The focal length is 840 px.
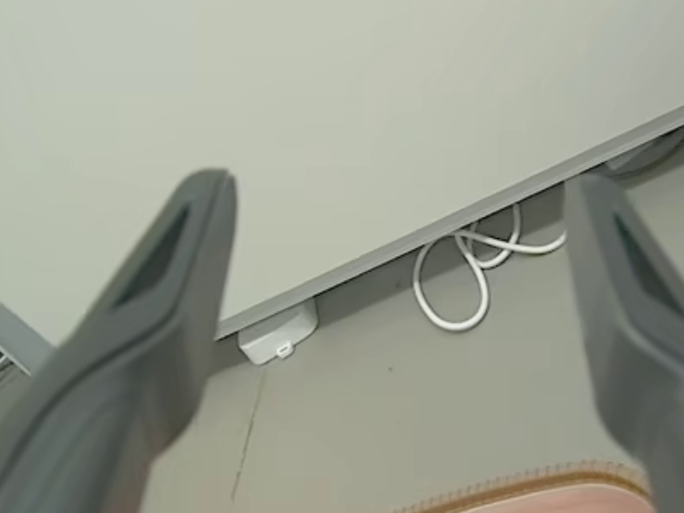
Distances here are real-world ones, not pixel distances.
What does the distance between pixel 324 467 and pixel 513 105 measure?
1.301 feet

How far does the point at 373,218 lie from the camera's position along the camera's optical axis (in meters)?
0.868

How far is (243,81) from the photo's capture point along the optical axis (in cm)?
76.9

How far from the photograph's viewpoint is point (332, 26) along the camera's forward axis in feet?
2.386

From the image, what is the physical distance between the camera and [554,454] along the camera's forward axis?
0.693 m

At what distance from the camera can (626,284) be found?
0.278ft

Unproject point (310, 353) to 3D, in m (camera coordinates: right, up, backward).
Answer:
(-0.037, -0.108, -0.979)

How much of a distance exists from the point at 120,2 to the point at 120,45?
42 millimetres

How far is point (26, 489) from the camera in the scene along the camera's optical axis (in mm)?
71

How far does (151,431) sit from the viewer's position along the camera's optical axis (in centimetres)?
8.5

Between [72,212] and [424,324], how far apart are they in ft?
1.261

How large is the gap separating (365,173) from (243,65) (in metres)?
0.162

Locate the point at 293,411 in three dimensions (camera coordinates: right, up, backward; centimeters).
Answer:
(-5.3, -16.4, -93.0)

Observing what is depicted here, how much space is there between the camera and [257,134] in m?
0.807

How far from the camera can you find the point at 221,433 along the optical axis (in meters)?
0.973

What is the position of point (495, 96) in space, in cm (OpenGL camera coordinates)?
(14.2, 15.0, -76.5)
